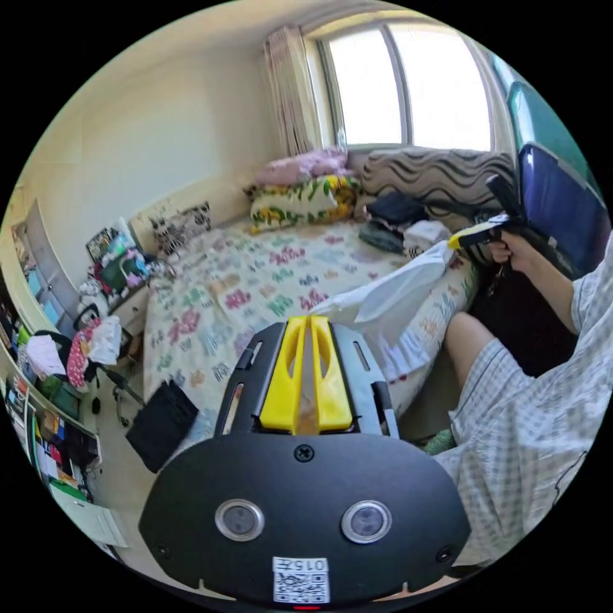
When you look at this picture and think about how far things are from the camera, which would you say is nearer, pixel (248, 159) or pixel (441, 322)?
Comparing pixel (248, 159) with pixel (441, 322), the nearer to the camera is pixel (441, 322).
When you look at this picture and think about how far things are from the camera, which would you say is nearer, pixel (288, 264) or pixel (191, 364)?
Comparing pixel (288, 264) with pixel (191, 364), the nearer to the camera is pixel (191, 364).
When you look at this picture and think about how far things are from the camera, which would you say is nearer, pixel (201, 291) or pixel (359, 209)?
Comparing pixel (201, 291) with pixel (359, 209), the nearer to the camera is pixel (201, 291).
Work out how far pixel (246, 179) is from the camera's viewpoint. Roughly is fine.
Pixel (246, 179) has a depth from the camera of 183 centimetres.
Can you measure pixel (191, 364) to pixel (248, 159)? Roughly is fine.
Taking depth into account, pixel (191, 364) and pixel (248, 159) are 242 centimetres apart.
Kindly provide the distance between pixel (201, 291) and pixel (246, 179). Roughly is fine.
Measured point to point, pixel (201, 291) and pixel (246, 179) are 175 centimetres apart.
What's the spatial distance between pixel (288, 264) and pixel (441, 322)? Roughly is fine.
distance from pixel (288, 264) to pixel (441, 322) is roughly 83 centimetres
